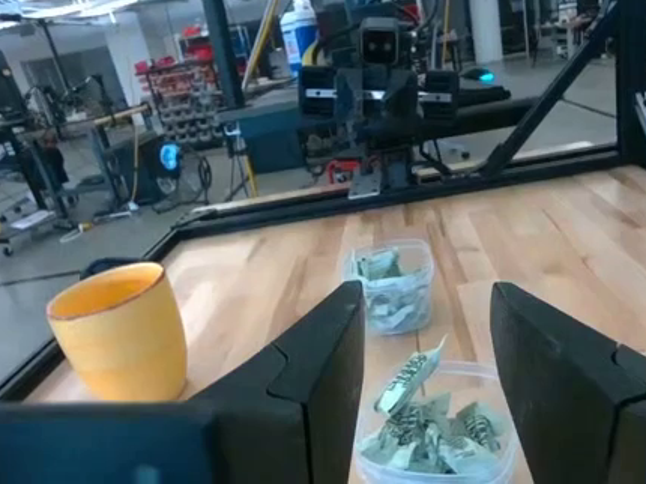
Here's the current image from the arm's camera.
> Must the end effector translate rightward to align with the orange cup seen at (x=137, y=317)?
No.
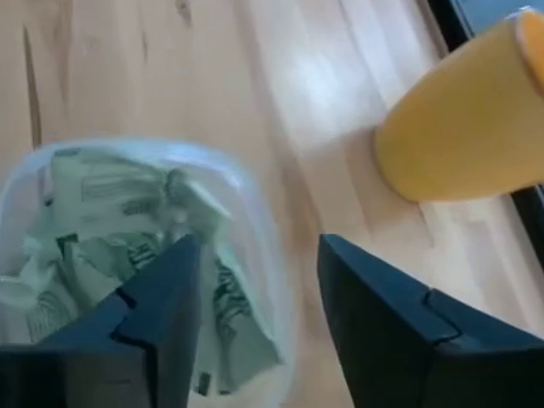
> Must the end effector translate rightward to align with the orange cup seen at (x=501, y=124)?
Yes.
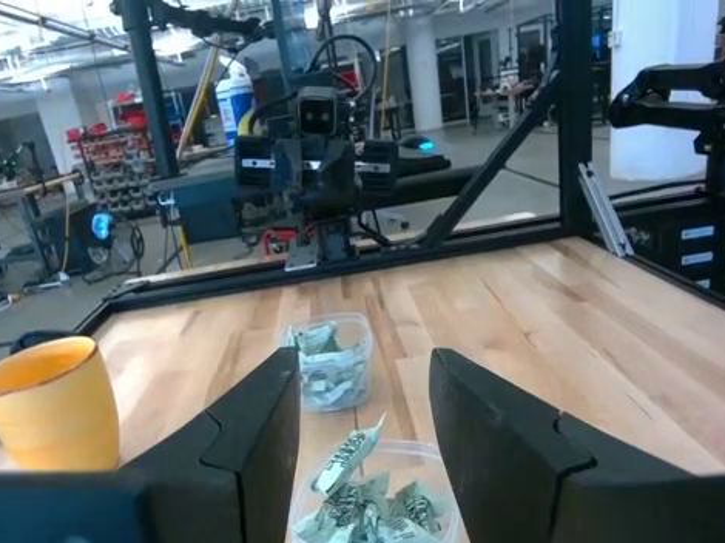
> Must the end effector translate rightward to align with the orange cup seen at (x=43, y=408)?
No.
